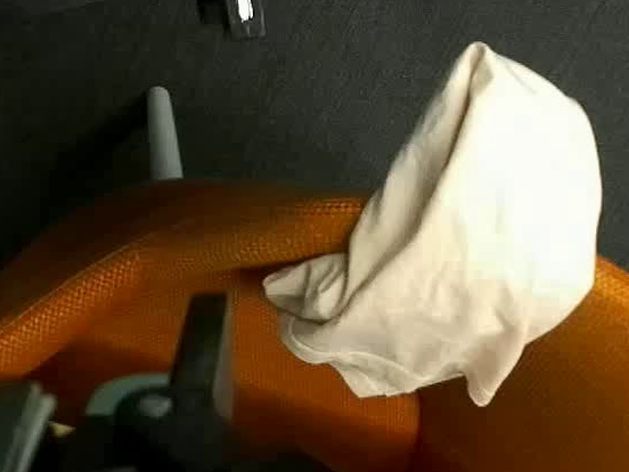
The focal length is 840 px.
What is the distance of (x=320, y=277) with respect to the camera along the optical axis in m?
0.511

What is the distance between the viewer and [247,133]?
1315 mm

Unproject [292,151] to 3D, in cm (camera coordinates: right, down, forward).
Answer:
(-3.6, -13.7, 134.2)

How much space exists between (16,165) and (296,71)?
44.7 centimetres

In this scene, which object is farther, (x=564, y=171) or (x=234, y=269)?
(x=234, y=269)

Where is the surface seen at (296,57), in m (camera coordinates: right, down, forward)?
(-0.027, -0.274, 1.283)

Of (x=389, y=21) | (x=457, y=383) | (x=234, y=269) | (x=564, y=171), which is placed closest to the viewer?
(x=564, y=171)

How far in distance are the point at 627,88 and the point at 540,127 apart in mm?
1067

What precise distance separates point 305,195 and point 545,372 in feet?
0.864

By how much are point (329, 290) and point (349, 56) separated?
0.858 metres

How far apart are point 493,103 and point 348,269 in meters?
0.127

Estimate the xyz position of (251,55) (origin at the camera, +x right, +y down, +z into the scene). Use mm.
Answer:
(-96, -274, 1267)

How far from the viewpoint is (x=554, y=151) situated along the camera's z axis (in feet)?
1.508

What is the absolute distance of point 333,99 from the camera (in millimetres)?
1322

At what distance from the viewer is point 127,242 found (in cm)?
60.6

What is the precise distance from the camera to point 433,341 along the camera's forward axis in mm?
512

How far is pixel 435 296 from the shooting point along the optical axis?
0.479 meters

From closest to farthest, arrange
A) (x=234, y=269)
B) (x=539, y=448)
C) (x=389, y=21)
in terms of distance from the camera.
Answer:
(x=234, y=269), (x=539, y=448), (x=389, y=21)

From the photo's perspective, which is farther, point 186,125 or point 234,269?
point 186,125

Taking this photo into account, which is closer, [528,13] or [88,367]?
[88,367]

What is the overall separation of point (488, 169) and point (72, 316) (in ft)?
1.089

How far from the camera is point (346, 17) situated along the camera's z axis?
4.178ft

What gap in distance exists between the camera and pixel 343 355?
1.791 feet
